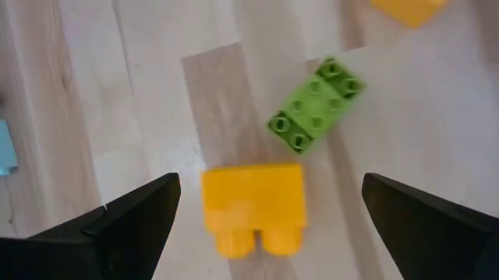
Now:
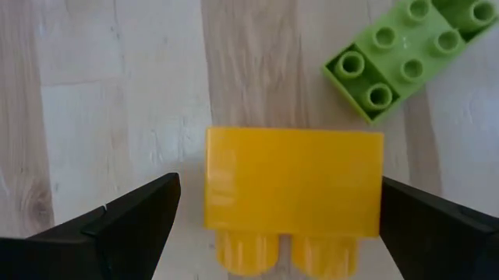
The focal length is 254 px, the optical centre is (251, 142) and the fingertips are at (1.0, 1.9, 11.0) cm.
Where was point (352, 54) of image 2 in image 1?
[280, 118]
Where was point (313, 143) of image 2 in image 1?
[263, 175]
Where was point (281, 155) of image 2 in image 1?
[245, 184]
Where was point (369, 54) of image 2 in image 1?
[292, 115]
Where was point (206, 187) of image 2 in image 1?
[204, 209]
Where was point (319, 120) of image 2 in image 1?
[273, 154]
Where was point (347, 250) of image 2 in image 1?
[293, 233]
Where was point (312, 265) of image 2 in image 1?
[274, 247]
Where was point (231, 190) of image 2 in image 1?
[219, 208]
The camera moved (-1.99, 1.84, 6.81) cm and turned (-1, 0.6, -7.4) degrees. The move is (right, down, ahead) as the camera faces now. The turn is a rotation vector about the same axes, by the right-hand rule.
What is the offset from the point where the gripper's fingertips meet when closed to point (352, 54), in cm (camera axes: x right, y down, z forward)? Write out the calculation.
Same point in image 1: (280, 118)
Lens distortion: small
With the camera's turn undone = (280, 118) rotated by (1, -0.6, 7.4) degrees = (280, 117)
Parallax in x = 280 - 352 = -72 px
Pixels from centre = 280 - 251 = 29 px
Depth = (focal length · move right - pixels from centre · move ahead) / parallax = (254 · (-1.99) - 29 · 6.81) / (-72) = (-505.46 - 197.49) / (-72) = -702.95 / (-72) = 9.8 cm
Right of the camera = (x - centre x) · depth / focal length = (352 - 251) · 9.8 / 254 = 3.9 cm
Down from the camera = (y - centre y) · depth / focal length = (54 - 142) · 9.8 / 254 = -3.4 cm
Offset = (right, down, depth) - fingertips = (3.9, -3.4, 9.8) - (1.0, 1.9, 11.0) = (2.9, -5.3, -1.2) cm
If I closed now, would that point be between the fingertips? no
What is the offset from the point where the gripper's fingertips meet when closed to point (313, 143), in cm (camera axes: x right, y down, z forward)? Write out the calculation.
Same point in image 1: (263, 175)
Lens distortion: small
With the camera's turn undone = (263, 175) rotated by (1, -0.6, 7.4) degrees = (256, 172)
Parallax in x = 256 - 313 = -57 px
Pixels from centre = 256 - 251 = 5 px
Depth = (focal length · move right - pixels from centre · move ahead) / parallax = (254 · (-1.99) - 5 · 6.81) / (-57) = (-505.46 - 34.05) / (-57) = -539.51 / (-57) = 9.5 cm
Right of the camera = (x - centre x) · depth / focal length = (313 - 251) · 9.5 / 254 = 2.3 cm
Down from the camera = (y - centre y) · depth / focal length = (143 - 142) · 9.5 / 254 = 0.0 cm
Offset = (right, down, depth) - fingertips = (2.3, 0.0, 9.5) - (1.0, 1.9, 11.0) = (1.3, -1.9, -1.5) cm
If I closed now, would that point be between the fingertips? no
